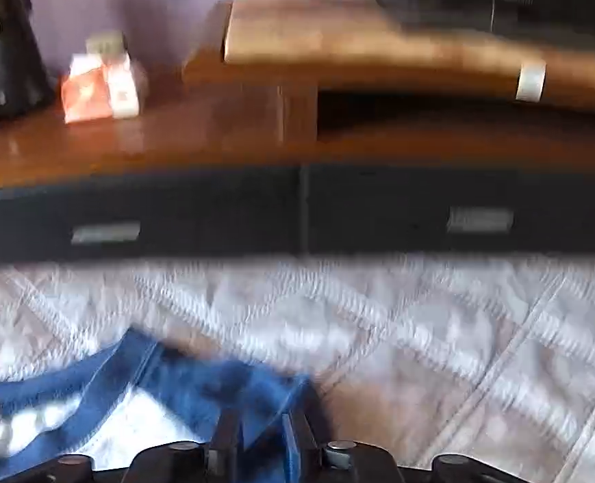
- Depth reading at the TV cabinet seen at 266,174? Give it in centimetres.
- 67.4 cm
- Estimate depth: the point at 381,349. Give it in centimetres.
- 21.6 cm
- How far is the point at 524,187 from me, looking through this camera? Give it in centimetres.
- 70.6 cm
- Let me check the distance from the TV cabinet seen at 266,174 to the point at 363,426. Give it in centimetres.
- 51.9 cm
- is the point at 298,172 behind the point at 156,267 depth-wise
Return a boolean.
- True
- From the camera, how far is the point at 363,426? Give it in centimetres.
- 18.5 cm
